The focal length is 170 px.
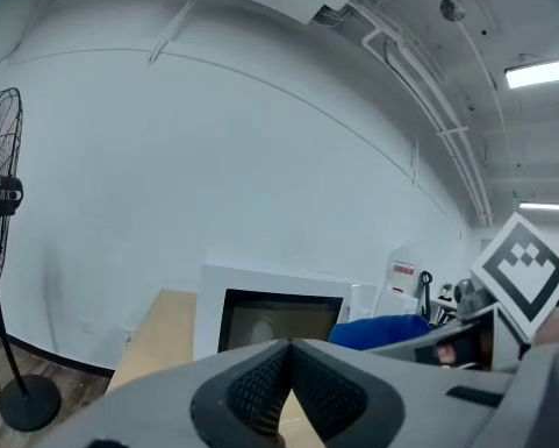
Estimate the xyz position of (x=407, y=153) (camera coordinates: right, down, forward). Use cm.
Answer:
(145.7, -87.4, 172.3)

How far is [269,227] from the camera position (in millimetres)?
1071

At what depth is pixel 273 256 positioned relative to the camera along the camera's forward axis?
1069 millimetres

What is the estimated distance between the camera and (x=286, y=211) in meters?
1.119

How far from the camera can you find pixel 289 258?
1.109m

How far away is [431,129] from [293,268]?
287.8 cm

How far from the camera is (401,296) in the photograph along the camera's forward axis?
1250 millimetres

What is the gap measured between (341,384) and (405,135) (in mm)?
2511

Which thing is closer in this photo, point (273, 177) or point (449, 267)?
point (273, 177)

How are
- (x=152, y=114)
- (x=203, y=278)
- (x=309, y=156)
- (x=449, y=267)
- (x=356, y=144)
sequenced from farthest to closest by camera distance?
(x=449, y=267) → (x=356, y=144) → (x=309, y=156) → (x=152, y=114) → (x=203, y=278)

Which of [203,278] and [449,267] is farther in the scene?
[449,267]

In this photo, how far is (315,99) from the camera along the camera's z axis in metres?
1.295

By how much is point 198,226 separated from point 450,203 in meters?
3.450

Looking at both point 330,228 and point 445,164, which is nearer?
point 330,228

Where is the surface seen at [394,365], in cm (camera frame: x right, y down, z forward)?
(5.2, 6.3, 5.4)

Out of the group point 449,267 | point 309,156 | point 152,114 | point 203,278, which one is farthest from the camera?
point 449,267

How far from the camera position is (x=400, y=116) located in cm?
174.2

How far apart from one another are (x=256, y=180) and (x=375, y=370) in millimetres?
1074

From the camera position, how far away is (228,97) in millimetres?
1034

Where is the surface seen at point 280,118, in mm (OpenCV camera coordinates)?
(2, -740, 1160)

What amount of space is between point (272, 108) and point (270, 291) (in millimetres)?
1252

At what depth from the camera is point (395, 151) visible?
1.629 metres

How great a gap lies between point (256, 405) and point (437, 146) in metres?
3.451
